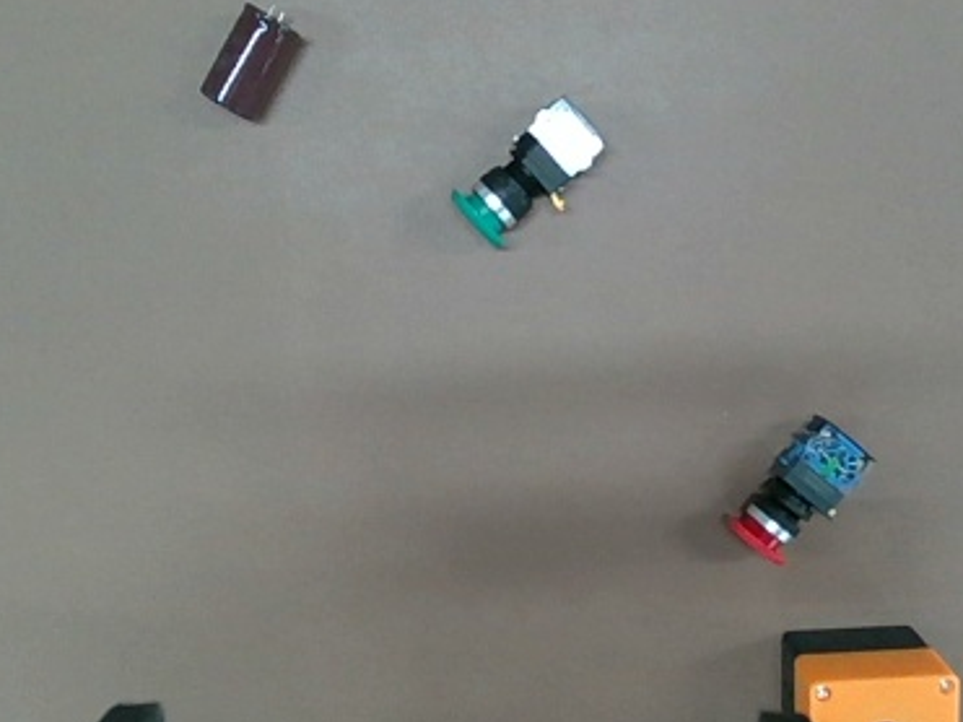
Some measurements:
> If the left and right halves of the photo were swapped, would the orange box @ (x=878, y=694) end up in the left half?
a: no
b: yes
b
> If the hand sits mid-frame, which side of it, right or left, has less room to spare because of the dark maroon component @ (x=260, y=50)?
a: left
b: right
a
